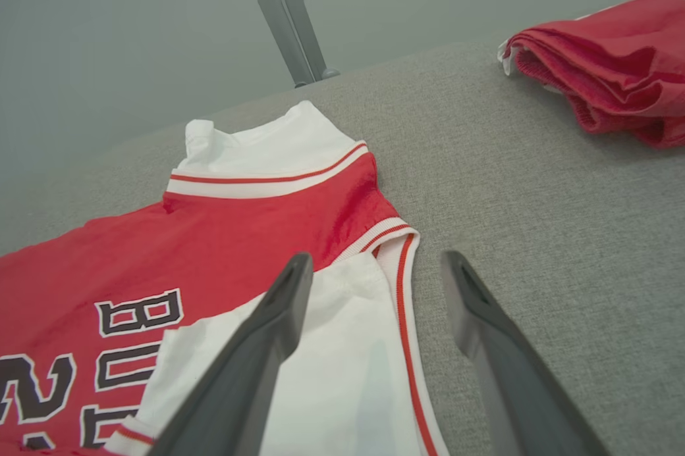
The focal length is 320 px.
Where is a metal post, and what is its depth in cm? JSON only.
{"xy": [292, 39], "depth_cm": 55.7}
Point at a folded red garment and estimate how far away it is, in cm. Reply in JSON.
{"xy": [655, 72], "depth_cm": 14.9}
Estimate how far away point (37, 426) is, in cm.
17.1
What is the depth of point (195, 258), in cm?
21.1
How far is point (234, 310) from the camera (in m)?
0.181
